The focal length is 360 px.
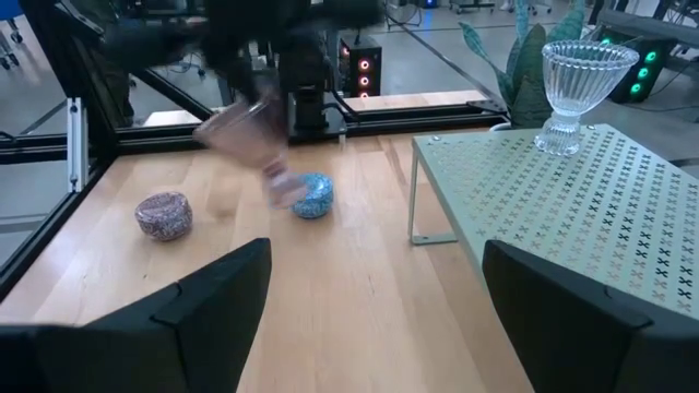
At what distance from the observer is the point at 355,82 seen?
2759mm

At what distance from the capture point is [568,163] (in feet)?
1.058

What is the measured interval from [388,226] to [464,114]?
1.196ft

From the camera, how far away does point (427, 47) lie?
3.810 m

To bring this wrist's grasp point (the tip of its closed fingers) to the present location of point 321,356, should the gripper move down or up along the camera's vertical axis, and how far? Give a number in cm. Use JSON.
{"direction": "down", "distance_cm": 12.7}

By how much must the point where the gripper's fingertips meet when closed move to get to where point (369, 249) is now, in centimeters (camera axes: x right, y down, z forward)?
(1.6, 4.7, 31.8)

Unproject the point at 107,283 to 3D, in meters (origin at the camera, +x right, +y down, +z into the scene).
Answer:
(-0.267, 0.098, 0.390)

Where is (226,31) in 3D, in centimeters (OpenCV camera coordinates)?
(-8.3, -11.3, 24.2)

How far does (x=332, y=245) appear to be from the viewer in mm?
433

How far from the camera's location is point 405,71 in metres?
3.451

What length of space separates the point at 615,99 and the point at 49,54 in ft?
12.605

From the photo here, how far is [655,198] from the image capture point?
0.910ft

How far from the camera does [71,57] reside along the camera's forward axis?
52.0 centimetres

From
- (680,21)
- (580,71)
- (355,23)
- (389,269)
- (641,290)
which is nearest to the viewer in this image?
(641,290)

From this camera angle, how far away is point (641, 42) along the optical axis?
2.800 metres

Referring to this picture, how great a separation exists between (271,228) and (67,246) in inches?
10.04

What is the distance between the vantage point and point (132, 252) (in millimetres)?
428

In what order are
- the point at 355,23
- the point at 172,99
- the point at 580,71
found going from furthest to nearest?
the point at 172,99 > the point at 580,71 > the point at 355,23

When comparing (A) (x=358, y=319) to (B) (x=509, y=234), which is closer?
(B) (x=509, y=234)

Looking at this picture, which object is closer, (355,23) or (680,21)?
(355,23)

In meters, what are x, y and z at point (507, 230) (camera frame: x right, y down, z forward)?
(0.112, 0.025, 0.247)

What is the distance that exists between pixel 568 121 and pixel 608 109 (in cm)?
337.8

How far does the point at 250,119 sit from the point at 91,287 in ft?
0.941

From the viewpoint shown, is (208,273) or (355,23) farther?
(355,23)

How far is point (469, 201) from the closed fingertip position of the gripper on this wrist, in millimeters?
188

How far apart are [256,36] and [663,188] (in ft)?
1.125

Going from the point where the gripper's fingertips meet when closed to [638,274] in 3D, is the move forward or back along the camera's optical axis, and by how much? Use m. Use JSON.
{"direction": "forward", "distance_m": 0.105}
